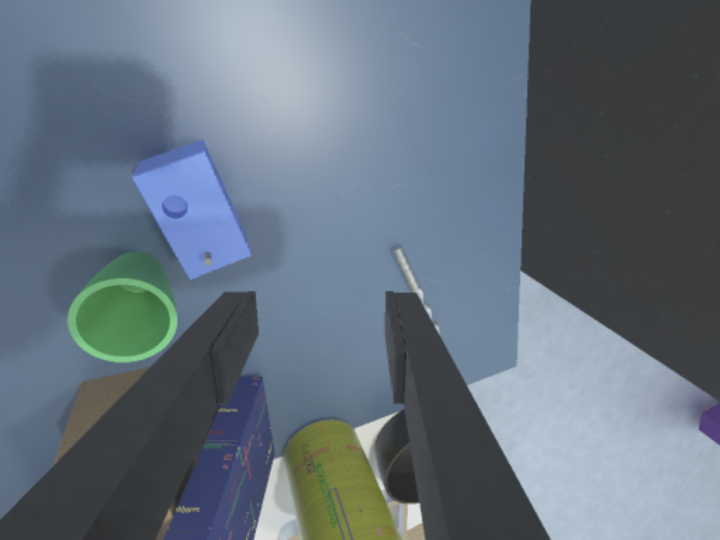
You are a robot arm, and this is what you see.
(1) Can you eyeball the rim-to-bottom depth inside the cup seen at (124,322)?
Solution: 0.055 metres
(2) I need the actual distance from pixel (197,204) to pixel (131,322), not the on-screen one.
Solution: 0.082 metres
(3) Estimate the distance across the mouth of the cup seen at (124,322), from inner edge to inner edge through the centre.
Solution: 0.042 metres
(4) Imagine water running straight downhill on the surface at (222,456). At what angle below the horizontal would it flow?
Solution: 90°
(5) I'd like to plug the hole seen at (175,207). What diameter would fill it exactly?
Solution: 0.012 metres
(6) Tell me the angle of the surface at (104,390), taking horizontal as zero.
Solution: 90°
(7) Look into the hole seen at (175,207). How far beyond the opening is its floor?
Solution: 0.010 metres
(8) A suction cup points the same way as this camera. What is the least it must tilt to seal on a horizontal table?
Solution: 32°
